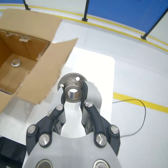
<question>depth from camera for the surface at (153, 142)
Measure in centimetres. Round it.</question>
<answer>91 centimetres</answer>
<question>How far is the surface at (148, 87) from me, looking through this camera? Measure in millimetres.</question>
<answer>1254 millimetres</answer>
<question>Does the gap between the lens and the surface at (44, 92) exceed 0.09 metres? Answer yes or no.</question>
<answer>yes</answer>
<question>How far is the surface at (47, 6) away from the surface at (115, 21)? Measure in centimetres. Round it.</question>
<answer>162 centimetres</answer>
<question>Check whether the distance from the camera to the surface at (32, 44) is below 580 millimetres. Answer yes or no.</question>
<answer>yes</answer>
